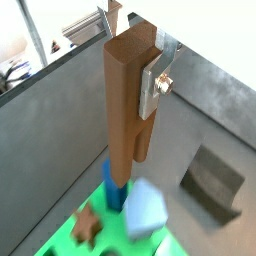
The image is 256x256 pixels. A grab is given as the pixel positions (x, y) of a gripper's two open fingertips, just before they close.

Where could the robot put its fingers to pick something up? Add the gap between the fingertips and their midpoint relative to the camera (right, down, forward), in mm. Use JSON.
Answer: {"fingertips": [[201, 211], [211, 191]], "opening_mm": 52, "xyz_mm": [196, 130, 373]}

